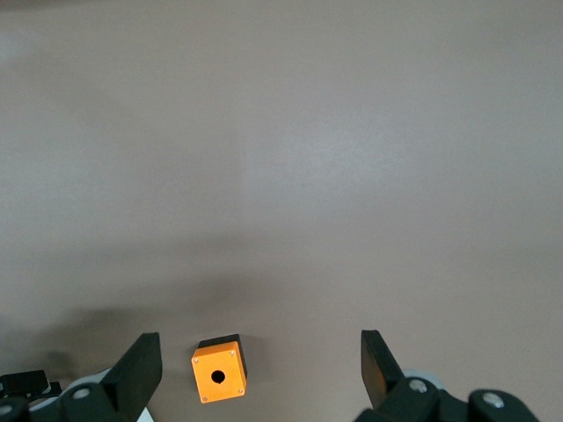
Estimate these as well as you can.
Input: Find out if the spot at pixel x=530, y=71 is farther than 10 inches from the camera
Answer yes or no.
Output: yes
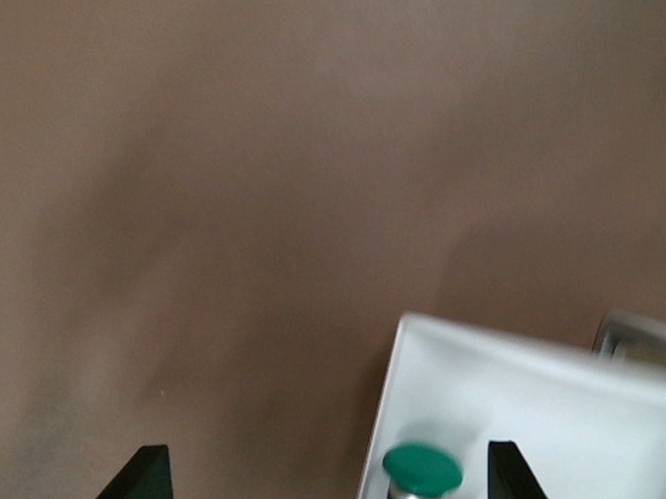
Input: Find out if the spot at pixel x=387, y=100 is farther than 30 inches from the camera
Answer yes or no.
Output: no
